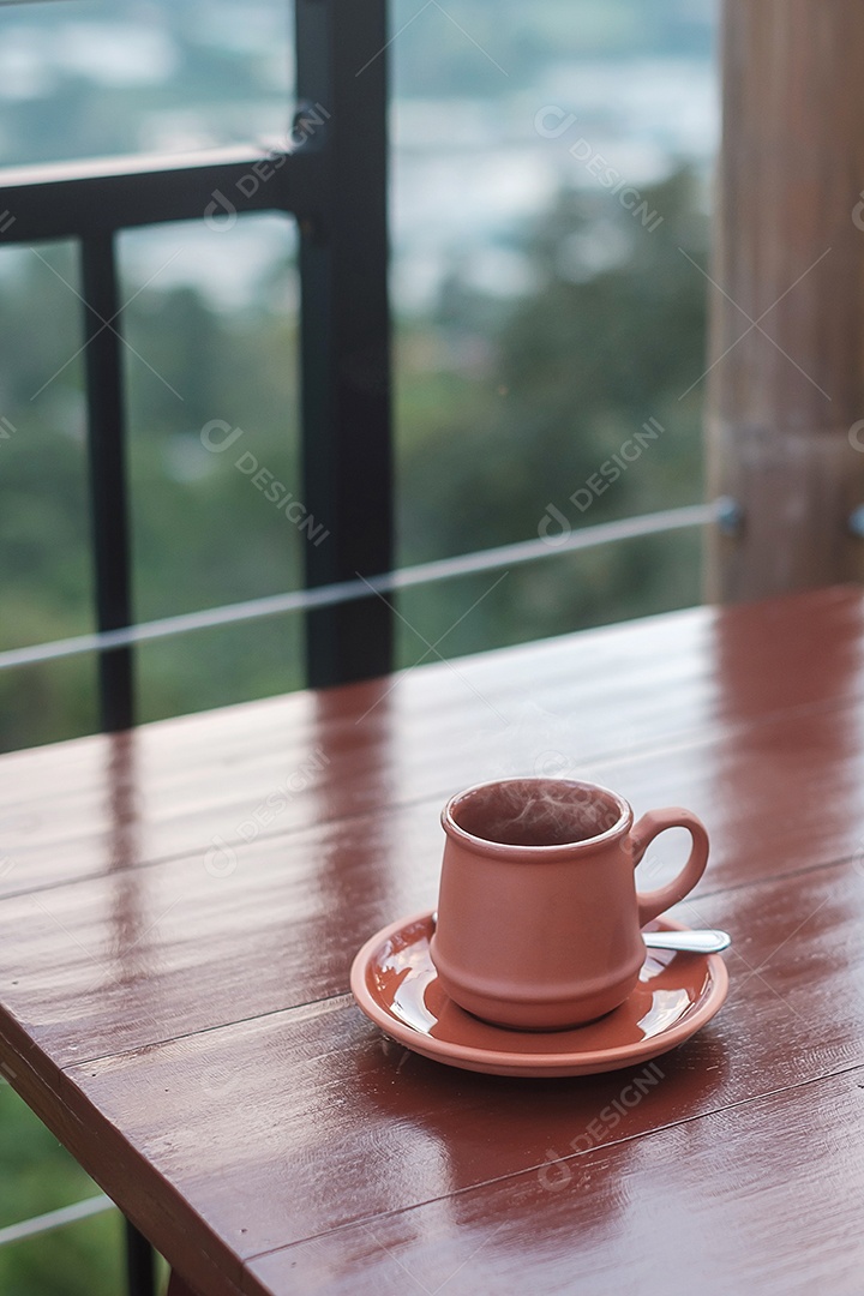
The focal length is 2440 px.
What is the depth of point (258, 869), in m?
1.196
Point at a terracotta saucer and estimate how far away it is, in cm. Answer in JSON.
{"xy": [533, 1053], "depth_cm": 98.1}
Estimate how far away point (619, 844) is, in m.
0.995
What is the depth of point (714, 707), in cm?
143.0
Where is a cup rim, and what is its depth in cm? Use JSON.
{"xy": [537, 849], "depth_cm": 97.7}
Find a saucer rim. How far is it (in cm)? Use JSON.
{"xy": [537, 1059], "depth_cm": 96.9}
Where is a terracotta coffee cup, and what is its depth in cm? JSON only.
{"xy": [550, 900], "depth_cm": 98.0}
